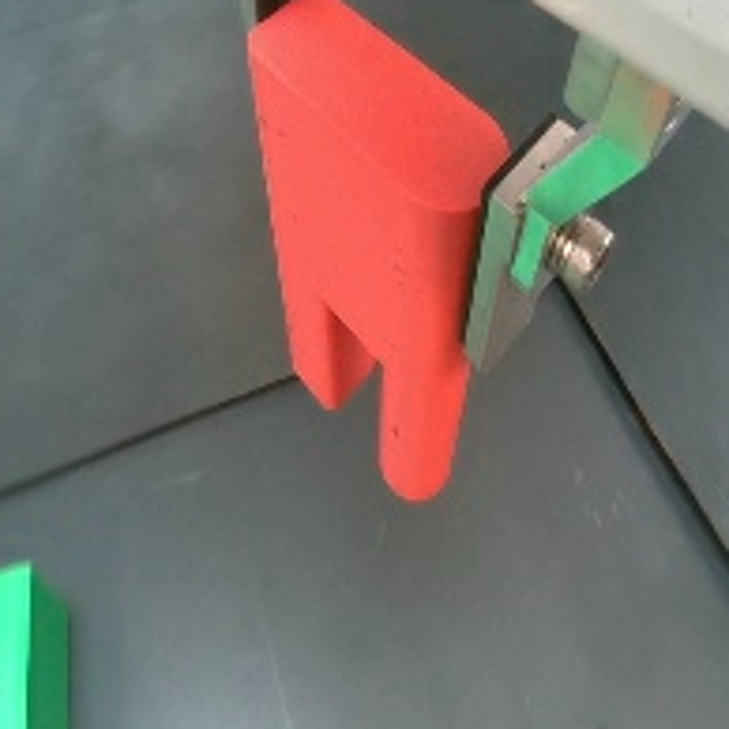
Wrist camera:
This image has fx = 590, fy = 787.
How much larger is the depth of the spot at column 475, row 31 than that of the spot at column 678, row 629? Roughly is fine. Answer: about 0.06 metres
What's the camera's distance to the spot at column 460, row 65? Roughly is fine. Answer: about 0.38 metres
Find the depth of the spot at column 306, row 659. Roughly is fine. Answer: about 0.31 metres
